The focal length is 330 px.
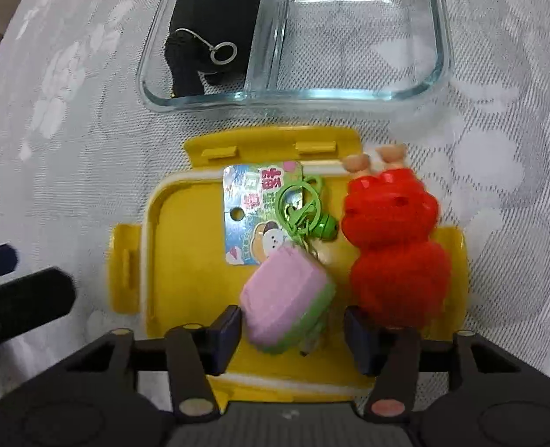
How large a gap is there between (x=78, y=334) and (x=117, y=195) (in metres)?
0.13

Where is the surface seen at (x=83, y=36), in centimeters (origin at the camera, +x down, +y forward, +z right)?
(-22.4, 29.0, -22.9)

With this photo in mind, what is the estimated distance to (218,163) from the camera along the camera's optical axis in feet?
0.70

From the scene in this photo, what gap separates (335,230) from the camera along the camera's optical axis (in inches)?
7.34

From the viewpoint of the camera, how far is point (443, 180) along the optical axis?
0.18 m

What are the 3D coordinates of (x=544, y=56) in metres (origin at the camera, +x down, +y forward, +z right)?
(-0.131, 0.157, 0.200)

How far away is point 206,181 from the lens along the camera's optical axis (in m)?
0.21

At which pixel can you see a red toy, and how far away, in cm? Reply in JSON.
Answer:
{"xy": [396, 256], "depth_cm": 13.9}

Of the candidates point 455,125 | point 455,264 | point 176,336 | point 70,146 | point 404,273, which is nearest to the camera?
point 176,336

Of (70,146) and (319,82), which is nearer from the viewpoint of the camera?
(319,82)

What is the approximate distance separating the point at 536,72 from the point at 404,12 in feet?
0.36

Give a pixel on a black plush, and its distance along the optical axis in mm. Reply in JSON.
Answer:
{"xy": [212, 42], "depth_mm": 176}

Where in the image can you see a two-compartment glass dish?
[431, 29]

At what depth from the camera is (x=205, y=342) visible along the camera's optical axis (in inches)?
3.74

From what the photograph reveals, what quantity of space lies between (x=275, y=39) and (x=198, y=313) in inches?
7.89

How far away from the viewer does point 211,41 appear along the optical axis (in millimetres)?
176

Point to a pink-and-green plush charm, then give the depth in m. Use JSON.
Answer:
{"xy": [286, 300], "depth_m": 0.133}

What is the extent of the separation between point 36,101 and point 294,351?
1.317 feet

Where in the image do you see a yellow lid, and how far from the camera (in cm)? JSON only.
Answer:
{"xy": [185, 265], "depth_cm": 21.4}

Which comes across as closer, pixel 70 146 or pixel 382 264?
pixel 382 264

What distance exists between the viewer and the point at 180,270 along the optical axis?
0.21 meters

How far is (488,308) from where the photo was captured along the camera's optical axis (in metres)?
0.16
